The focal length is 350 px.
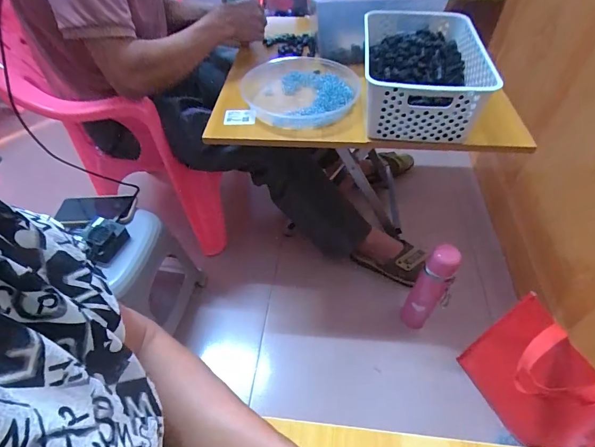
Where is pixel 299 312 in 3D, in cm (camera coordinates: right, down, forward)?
(0.5, 24.5, 96.0)

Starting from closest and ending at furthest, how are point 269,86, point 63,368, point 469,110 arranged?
point 63,368
point 469,110
point 269,86

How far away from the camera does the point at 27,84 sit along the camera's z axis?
2.479ft

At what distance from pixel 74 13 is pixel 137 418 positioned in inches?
27.07

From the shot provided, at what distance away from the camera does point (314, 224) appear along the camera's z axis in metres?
0.987

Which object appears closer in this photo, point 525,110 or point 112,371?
point 112,371

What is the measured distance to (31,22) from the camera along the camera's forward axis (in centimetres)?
72.3

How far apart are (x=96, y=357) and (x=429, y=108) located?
53.4cm

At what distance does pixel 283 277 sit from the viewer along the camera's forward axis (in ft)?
3.625

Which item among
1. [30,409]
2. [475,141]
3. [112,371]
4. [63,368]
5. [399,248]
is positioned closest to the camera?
[30,409]

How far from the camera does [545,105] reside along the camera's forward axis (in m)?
0.907

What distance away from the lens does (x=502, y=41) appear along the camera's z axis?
1.082 metres

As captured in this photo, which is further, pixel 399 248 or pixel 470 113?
pixel 399 248

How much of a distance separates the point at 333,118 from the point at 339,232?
40.8 cm

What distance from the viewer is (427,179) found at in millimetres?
1285

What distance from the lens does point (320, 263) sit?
1063 millimetres

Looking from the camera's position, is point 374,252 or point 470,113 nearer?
point 470,113

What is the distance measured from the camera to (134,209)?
2.667 feet

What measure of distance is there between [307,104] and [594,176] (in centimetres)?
61.1

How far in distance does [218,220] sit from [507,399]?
2.647 feet

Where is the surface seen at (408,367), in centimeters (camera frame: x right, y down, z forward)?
(27.5, 35.6, 85.7)

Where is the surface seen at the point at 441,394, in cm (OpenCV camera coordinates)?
(34.4, 40.8, 82.8)

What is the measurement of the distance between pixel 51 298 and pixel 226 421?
0.176 m
